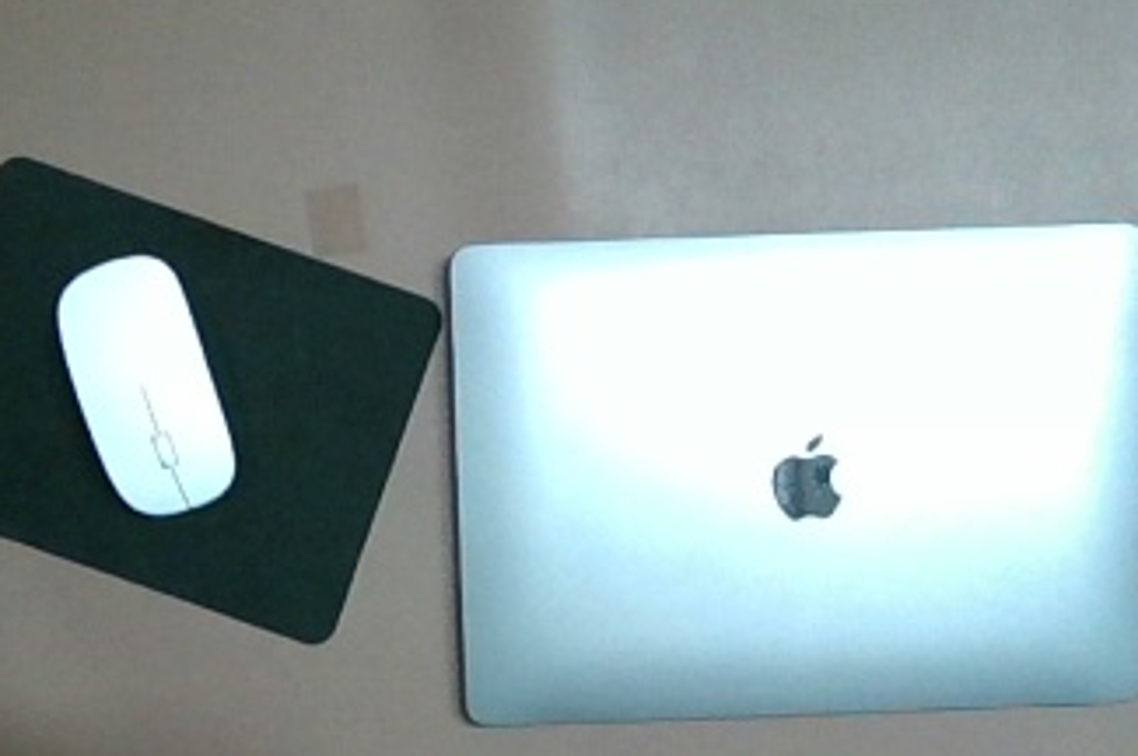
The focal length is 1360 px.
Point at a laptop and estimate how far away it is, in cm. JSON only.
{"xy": [782, 470], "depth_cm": 59.5}
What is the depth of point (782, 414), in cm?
59.3
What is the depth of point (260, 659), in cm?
61.4
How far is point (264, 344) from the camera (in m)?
0.602
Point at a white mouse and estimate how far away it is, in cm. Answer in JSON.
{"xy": [145, 390], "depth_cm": 58.3}
